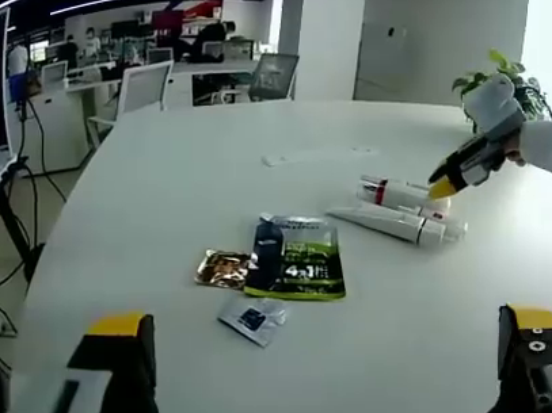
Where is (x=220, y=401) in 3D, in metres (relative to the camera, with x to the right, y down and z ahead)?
(-0.058, 0.174, 0.210)

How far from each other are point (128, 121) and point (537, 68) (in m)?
2.87

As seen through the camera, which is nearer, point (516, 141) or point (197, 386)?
point (197, 386)

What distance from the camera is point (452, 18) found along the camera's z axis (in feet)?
6.69

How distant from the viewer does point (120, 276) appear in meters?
0.33

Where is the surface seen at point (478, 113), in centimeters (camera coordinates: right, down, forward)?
(25.2, -11.6, 28.1)

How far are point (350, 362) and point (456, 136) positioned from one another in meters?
0.95

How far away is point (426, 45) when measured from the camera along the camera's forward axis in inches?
97.16

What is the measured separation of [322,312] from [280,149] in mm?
468

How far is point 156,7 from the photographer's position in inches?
164.88

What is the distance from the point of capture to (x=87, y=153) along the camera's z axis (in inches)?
85.84

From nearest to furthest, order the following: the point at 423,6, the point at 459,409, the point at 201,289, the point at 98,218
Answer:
the point at 459,409
the point at 201,289
the point at 98,218
the point at 423,6

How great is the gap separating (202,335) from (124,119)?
3.107 feet

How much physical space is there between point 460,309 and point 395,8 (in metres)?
3.78

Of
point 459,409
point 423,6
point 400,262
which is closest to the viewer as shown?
point 459,409

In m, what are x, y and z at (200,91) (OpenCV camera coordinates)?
(-0.739, -1.038, 2.445)

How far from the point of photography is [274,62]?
2.15 m

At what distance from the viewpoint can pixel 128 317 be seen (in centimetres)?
9.8

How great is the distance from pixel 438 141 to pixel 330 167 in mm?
460

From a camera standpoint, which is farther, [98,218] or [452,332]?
[98,218]

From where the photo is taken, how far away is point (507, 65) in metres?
0.73

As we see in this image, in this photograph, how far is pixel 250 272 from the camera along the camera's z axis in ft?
1.13

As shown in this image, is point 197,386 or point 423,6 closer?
point 197,386
